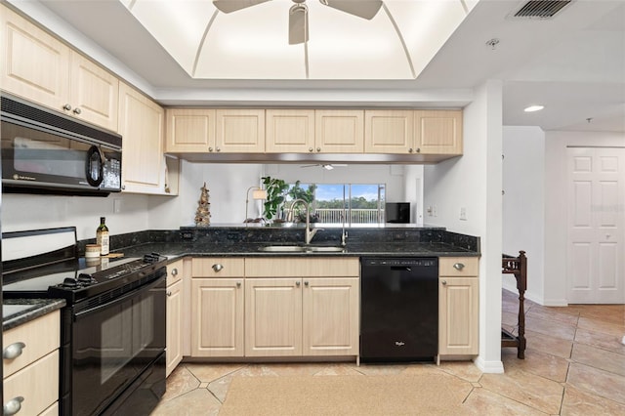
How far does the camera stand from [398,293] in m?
2.39

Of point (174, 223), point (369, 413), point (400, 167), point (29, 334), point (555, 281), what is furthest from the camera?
point (400, 167)

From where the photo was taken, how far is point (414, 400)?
2.00 m

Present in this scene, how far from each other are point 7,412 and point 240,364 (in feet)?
5.22

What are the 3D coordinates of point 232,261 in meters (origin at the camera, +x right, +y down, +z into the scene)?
(-0.63, 0.42, 2.38)

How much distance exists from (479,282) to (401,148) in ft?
4.21

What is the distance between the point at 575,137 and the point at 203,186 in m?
4.75

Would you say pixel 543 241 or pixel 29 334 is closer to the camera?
pixel 29 334

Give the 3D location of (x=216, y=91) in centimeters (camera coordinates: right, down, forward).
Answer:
(-81, -99, 255)

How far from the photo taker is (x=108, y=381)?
1.49 meters

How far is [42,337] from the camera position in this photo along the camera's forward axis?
1176 millimetres

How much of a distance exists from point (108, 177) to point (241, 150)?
1.08 meters

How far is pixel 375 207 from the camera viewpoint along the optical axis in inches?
349

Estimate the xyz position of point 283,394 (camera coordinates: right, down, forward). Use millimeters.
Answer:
(-198, 1281, 2070)

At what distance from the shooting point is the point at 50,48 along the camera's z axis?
1590mm

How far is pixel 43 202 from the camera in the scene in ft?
6.05

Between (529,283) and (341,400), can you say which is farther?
(529,283)

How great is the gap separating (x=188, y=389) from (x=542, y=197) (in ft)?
14.9

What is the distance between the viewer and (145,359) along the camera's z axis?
181 centimetres

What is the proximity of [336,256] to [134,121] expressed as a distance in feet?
6.09

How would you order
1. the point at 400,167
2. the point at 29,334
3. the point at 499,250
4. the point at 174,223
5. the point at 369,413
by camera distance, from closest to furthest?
the point at 29,334
the point at 369,413
the point at 499,250
the point at 174,223
the point at 400,167

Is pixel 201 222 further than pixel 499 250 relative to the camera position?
Yes

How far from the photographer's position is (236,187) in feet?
18.0
